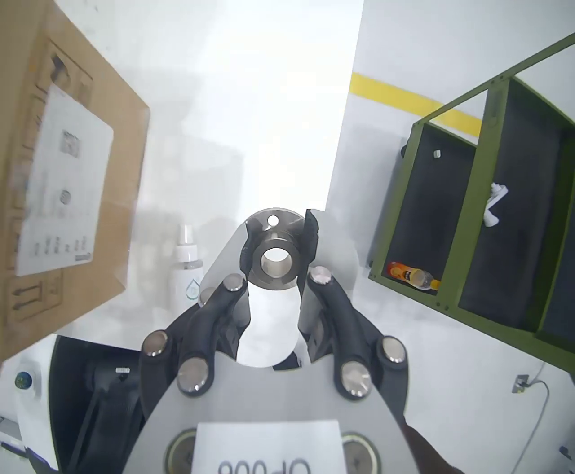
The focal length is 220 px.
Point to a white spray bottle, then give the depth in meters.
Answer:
(186,269), 0.281 meters

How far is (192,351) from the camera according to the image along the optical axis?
62 millimetres

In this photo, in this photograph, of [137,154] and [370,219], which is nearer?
[137,154]

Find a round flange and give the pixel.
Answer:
(274, 223)

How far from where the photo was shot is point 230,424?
0.157 ft

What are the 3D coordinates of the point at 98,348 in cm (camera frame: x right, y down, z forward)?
(-54.9, 36.2, 62.1)

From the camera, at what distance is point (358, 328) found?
7.1 centimetres

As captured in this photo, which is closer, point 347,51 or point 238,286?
point 238,286

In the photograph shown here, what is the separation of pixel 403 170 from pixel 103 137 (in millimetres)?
927

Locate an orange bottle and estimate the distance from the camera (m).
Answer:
(412, 276), 0.730 m

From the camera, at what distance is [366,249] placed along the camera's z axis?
953 millimetres

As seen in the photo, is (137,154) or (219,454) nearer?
(219,454)

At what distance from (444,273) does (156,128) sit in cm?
68.8

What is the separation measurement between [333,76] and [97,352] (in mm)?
917

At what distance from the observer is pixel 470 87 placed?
38.71 inches

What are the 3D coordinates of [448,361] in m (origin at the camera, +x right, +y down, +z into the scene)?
(0.859, 0.678, 1.028)

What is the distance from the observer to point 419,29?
0.95 m

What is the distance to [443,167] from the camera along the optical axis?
0.83 metres

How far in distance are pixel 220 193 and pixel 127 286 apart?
17.0 cm

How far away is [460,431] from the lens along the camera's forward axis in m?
1.06
